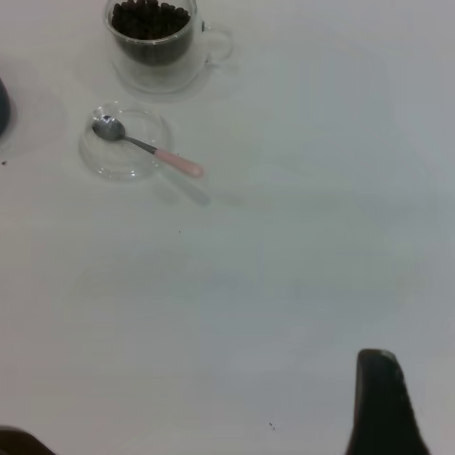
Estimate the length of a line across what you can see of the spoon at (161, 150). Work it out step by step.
Physical size ≈ 11.4 cm
Opposite edges: (93, 122), (201, 167)
Size in pixels = √((201 - 93)² + (167 - 122)²) = 117 px
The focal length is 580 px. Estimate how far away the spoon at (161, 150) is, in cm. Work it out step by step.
Distance = focal length · physical size / size in pixels = 580 · 11.4 / 117 = 56.5 cm
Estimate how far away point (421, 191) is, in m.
0.535
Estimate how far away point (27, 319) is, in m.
0.466
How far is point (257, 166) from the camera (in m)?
0.542
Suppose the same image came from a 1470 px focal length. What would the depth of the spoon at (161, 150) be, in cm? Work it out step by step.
Distance = focal length · physical size / size in pixels = 1470 · 11.4 / 117 = 143.2 cm
